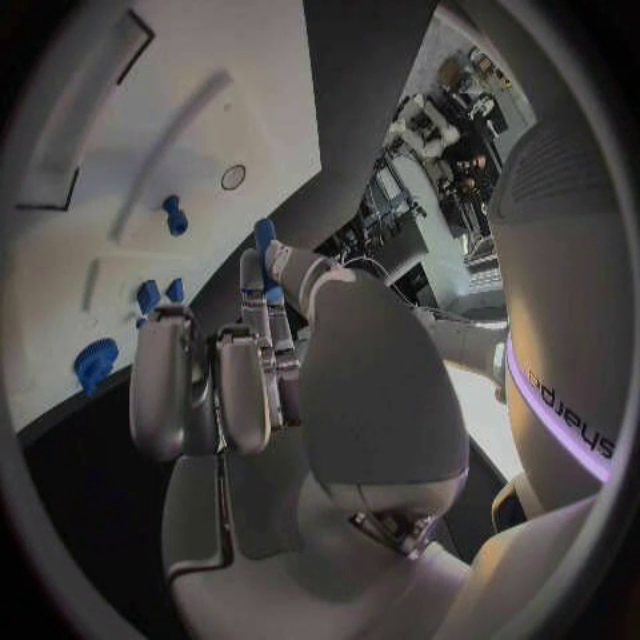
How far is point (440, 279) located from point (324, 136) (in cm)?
338.4

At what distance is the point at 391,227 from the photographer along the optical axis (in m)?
1.328

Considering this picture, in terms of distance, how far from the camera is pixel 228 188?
0.124 m

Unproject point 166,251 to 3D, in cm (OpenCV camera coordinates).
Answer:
(-13.1, -4.7, 12.1)

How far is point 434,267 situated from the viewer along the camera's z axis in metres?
2.646

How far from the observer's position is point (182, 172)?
3.14 inches

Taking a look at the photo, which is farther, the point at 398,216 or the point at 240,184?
the point at 398,216

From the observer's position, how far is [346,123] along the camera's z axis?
0.149 meters

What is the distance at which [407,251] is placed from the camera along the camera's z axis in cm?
133.8

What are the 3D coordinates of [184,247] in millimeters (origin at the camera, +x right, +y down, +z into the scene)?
(-123, -54, 139)

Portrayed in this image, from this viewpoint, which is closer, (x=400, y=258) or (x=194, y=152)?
(x=194, y=152)

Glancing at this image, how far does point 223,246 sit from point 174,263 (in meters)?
0.066

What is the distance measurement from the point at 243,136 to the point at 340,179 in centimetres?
21.6

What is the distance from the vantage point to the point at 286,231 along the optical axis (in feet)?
1.021

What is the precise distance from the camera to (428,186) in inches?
89.37

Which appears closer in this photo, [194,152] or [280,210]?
[194,152]

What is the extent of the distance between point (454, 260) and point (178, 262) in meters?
3.597
